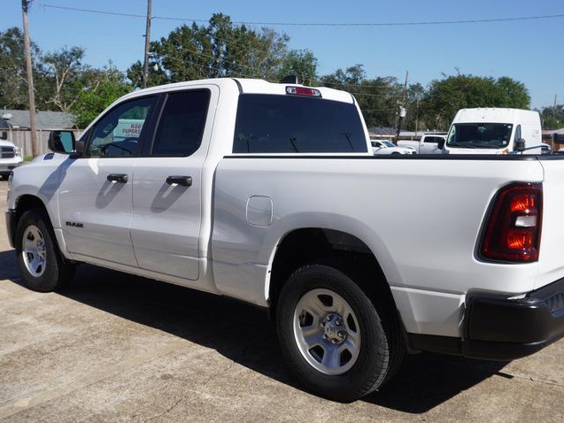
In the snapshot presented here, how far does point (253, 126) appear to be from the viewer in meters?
4.50

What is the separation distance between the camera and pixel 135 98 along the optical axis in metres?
5.10

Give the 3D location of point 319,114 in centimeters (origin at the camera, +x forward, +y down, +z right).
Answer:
(497, -77, 30)

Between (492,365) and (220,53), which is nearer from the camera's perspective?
(492,365)

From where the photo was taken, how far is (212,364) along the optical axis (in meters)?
4.22

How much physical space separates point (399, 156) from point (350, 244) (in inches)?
22.5

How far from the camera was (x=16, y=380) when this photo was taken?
3953mm

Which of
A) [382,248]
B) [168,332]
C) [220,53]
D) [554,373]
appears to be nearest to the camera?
[382,248]

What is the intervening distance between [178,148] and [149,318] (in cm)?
160

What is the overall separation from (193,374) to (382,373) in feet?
4.30

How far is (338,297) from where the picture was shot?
350cm

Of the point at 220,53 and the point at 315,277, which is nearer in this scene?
the point at 315,277

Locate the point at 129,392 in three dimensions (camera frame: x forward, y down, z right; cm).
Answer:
(375, 108, -91)

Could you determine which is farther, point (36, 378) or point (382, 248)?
point (36, 378)

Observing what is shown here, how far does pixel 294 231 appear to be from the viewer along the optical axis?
371 cm

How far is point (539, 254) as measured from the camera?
2872 mm

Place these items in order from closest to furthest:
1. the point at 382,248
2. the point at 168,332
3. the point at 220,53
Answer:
the point at 382,248, the point at 168,332, the point at 220,53

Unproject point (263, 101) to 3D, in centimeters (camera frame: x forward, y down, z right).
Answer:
(460, -81, -14)

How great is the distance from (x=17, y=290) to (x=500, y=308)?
16.0 feet

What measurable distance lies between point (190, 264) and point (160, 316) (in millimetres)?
1220

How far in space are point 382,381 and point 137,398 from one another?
4.68 ft

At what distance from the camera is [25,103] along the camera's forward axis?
72.2 meters

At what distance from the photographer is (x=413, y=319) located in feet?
10.3
